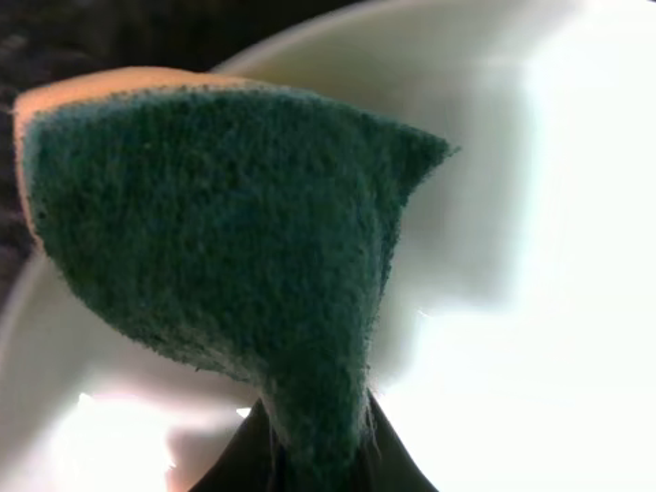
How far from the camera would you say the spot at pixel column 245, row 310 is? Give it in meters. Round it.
~0.07 m.
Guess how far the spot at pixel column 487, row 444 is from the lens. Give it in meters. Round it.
~0.11 m.
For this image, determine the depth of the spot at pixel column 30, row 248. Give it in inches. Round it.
~3 in.
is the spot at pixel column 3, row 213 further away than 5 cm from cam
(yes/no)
Yes.
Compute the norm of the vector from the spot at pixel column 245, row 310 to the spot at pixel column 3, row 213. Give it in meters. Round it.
~0.05 m.
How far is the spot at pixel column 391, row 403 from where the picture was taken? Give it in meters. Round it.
~0.10 m.
